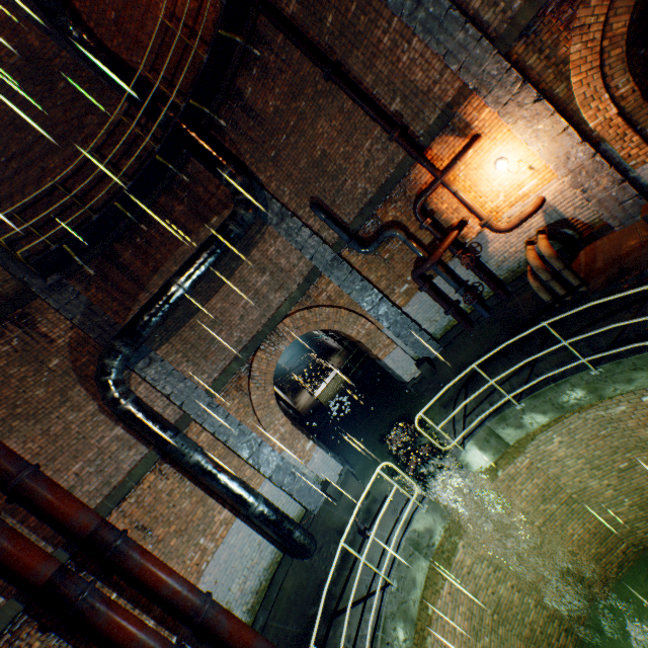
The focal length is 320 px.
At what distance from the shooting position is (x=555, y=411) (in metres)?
6.27

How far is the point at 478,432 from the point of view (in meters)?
6.71

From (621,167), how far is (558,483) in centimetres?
665

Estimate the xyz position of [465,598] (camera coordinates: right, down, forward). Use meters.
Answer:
(2.92, 5.67, 6.69)

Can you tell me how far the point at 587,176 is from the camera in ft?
21.3

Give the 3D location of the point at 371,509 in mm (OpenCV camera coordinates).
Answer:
(1138, 4489, 7828)

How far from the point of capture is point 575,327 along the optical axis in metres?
6.55

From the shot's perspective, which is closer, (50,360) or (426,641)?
(426,641)

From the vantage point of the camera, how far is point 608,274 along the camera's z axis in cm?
666

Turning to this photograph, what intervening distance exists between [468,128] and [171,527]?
11.1 m

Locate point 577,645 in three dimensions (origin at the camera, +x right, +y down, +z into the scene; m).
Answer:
(5.63, 7.14, 7.20)

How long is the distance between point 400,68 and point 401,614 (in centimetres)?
1071

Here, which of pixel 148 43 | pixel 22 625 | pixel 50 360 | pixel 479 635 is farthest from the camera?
pixel 148 43

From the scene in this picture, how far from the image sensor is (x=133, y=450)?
7.77 m

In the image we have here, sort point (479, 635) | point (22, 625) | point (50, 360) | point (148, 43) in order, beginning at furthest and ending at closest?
point (148, 43)
point (50, 360)
point (479, 635)
point (22, 625)

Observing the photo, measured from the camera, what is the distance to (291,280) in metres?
9.77

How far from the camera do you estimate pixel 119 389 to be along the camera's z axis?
25.3ft

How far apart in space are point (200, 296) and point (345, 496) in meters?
6.96

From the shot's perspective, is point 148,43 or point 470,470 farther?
point 148,43

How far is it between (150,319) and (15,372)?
3.13 meters

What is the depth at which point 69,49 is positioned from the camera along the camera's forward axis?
812 centimetres

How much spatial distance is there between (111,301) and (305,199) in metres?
6.02

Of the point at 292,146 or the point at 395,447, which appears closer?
the point at 292,146
